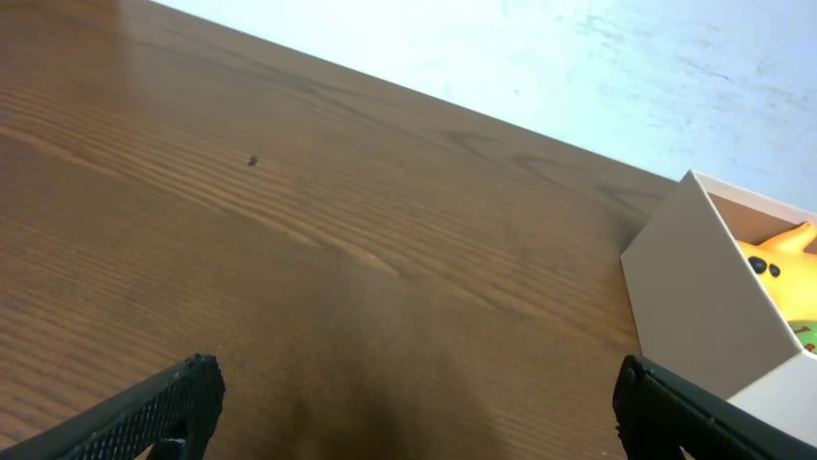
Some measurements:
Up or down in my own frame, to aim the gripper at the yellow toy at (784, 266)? It's down.
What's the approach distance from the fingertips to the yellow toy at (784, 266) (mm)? 202 mm from the fingertips.
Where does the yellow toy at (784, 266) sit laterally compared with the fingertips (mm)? Should be 287 mm right.
